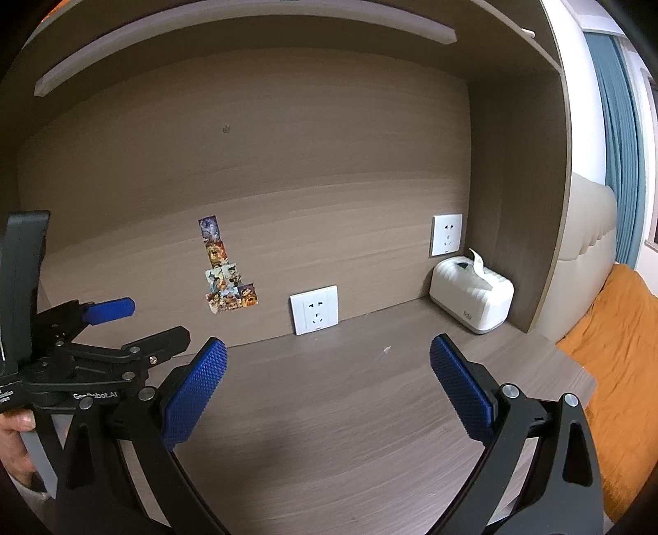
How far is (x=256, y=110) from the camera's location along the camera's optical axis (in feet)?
0.974

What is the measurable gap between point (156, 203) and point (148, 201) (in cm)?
1.5

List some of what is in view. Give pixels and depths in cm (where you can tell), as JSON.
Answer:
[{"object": "orange bed cover", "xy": [620, 342]}, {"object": "white tissue box", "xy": [472, 294], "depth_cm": 40.9}, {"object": "light strip", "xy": [246, 9]}]

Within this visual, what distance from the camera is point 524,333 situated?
386 millimetres

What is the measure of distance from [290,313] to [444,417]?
0.312 m

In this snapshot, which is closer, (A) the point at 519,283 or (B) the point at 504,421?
(B) the point at 504,421

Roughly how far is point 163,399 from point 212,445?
28.8 cm

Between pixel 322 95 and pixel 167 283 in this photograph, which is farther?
pixel 167 283

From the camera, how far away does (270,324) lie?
1.465ft

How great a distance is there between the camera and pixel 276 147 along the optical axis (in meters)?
0.330

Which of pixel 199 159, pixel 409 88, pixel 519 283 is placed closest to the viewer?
pixel 199 159

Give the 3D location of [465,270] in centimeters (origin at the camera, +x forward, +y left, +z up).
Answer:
(44.7, -27.2, 0.0)

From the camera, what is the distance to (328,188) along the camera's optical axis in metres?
0.381

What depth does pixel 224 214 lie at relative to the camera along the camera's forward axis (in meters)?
0.345

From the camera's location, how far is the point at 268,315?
438mm

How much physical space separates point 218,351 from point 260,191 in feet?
0.968

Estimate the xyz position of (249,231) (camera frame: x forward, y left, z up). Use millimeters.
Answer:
(368, 118, 58)

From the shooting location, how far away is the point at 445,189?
0.453 m
